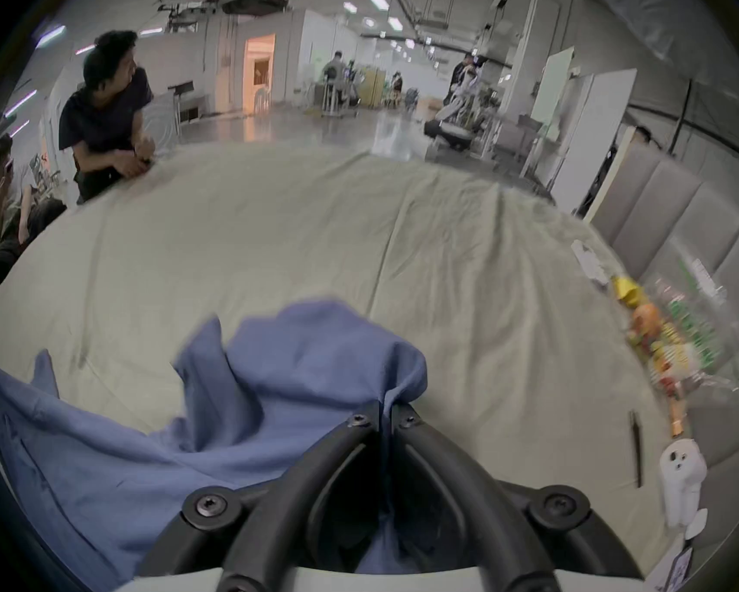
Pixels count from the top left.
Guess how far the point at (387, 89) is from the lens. 180.7 in
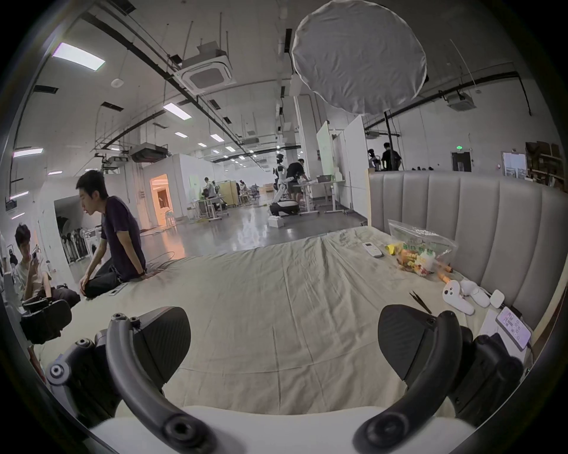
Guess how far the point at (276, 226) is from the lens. 127.2 in
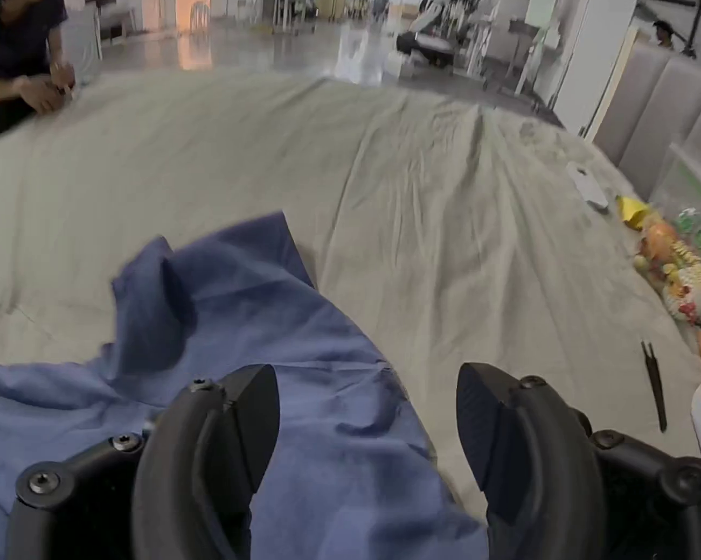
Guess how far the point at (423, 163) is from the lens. 15.9 in
